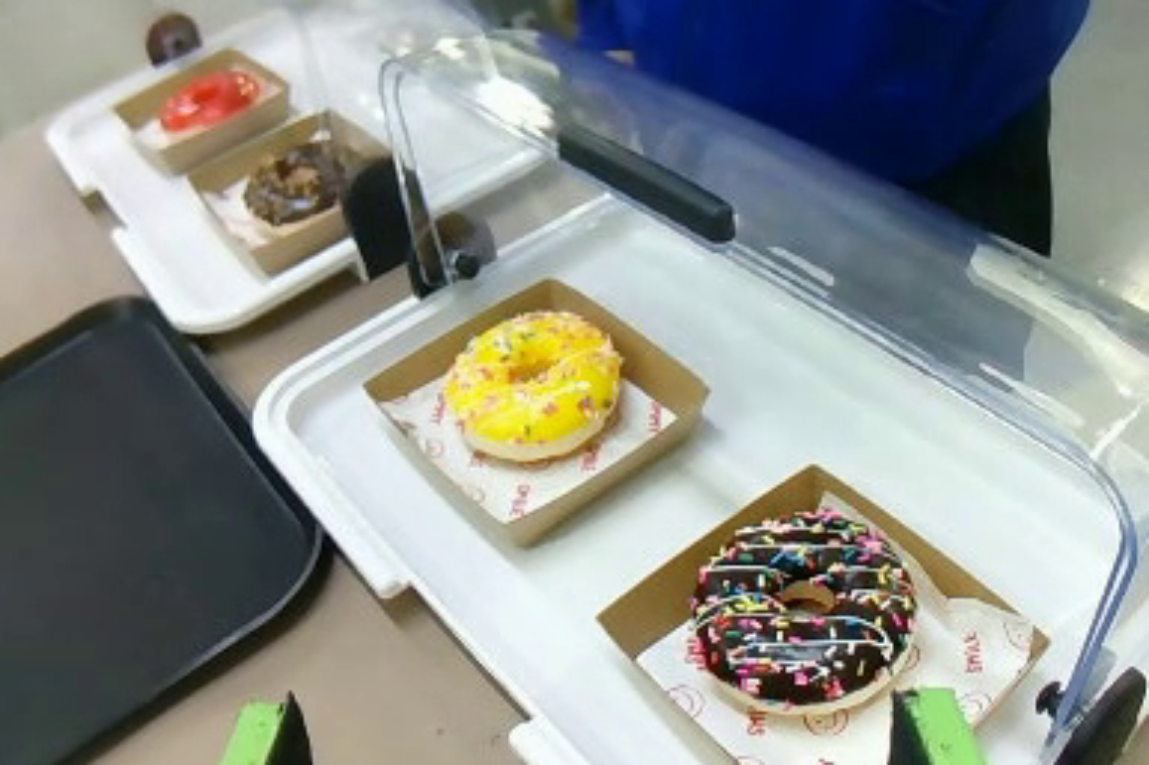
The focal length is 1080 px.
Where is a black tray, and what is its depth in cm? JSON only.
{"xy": [81, 534], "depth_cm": 54.9}
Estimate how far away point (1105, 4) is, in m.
2.777
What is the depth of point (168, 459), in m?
0.583
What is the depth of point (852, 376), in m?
0.579
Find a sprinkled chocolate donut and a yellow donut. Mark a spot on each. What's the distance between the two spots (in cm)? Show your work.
Sprinkled chocolate donut: pixel (802, 608), depth ≈ 42.8 cm
Yellow donut: pixel (531, 388), depth ≈ 54.0 cm
Offset in the image plane ≈ 15.2 cm
Depth offset = 54.0 - 42.8 = 11.2 cm
Distance = √(offset in the image plane² + depth offset²) = √(15.2² + 11.2²) = 18.9 cm
